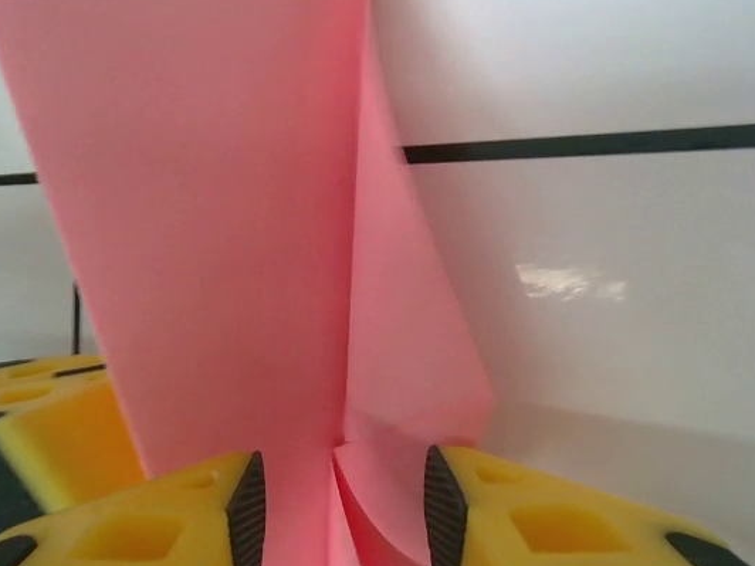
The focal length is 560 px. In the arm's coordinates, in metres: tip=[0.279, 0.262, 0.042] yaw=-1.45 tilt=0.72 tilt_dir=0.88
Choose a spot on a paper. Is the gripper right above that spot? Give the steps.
Paper: pixel (224, 176)
Going straight down, the gripper lands at: (410, 441)
Gap right in the image ≈ -0.026 m
Gap up in the image ≈ 0.054 m
Image right, in the arm's axes = (cos(yaw), sin(yaw)) = (cos(-1.45), sin(-1.45)) = (0.121, -0.993)
Image up, in the arm's axes = (-sin(yaw), cos(yaw)) = (0.993, 0.121)
Move = gap right × image right + gap up × image up = -0.026 × (0.121, -0.993) + 0.054 × (0.993, 0.121) = (0.050, 0.032) m
Goal = tip + move = (0.279, 0.262) + (0.050, 0.032) = (0.329, 0.294) m
Distance to move = √(0.050² + 0.032²) = 0.059 m
Lined up (within 0.02 m)? 0.059 ≥ 0.02, so no
